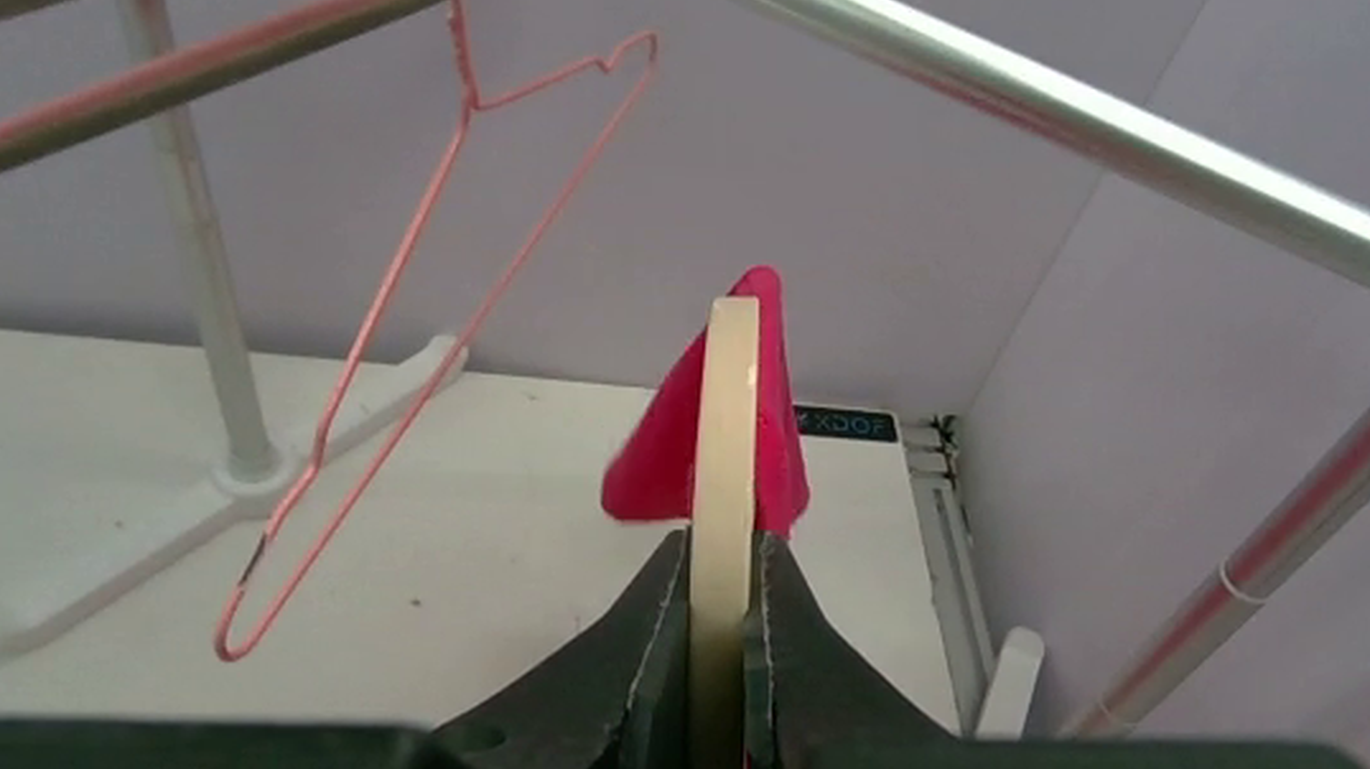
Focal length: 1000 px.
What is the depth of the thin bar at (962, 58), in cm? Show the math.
Real span ≈ 1.7 cm
Endpoints: (947, 93), (972, 35)
Apparent span = √((972 − 947)² + (93 − 35)²) = 63 px
Distance from the camera = focal length × real span ÷ apparent span = 1000 × 1.7 ÷ 63 = 27.0 cm
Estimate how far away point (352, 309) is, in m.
0.783
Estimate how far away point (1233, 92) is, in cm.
60.9
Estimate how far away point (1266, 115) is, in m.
0.578
